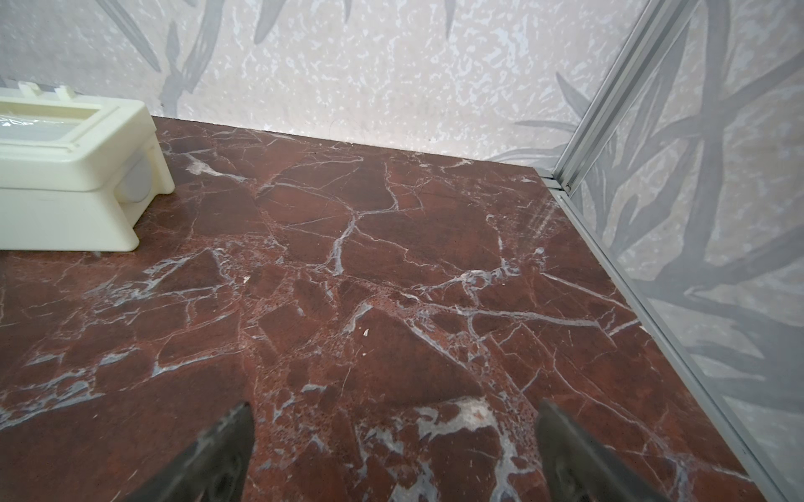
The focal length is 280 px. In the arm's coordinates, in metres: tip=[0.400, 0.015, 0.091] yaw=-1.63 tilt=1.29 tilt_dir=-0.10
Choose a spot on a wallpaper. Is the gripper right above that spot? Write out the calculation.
Wallpaper: at (434, 75)
Spot straight below the gripper: (372, 475)
Gap right in the picture ≈ 0.051 m
Gap up in the picture ≈ 0.402 m
Picture right, in the arm's axes = (cos(yaw), sin(yaw)) = (cos(-1.63), sin(-1.63)) = (-0.059, -0.998)
Picture up, in the arm's axes = (-sin(yaw), cos(yaw)) = (0.998, -0.059)
Move = gap right · picture right + gap up · picture up = 0.051 · (-0.059, -0.998) + 0.402 · (0.998, -0.059) = (0.398, -0.075) m
Target = tip + move = (0.400, 0.015) + (0.398, -0.075) = (0.798, -0.060) m
Distance to move = √(0.398² + (-0.075)²) = 0.405 m
Lined up (within 0.02 m)? 0.405 ≥ 0.02, so no
